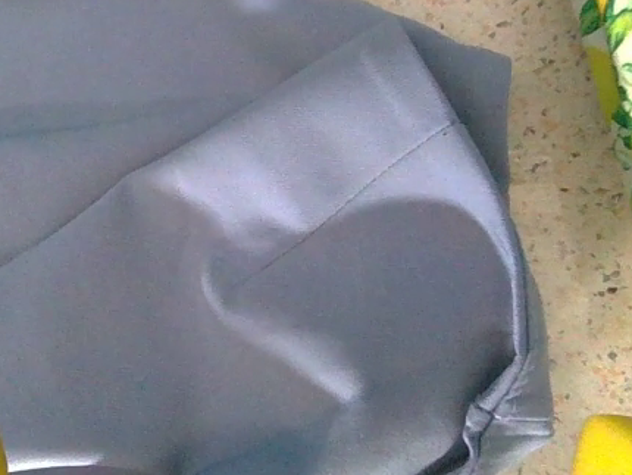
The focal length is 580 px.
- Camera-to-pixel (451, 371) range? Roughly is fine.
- approx. 7 inches
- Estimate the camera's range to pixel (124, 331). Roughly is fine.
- approx. 8 inches
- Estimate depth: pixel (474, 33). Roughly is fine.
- approx. 8 inches
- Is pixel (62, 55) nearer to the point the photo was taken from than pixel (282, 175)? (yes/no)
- no
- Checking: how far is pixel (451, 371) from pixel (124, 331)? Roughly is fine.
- approx. 5 inches
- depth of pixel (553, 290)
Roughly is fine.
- approx. 8 inches
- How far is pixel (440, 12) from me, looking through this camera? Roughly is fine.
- approx. 8 inches
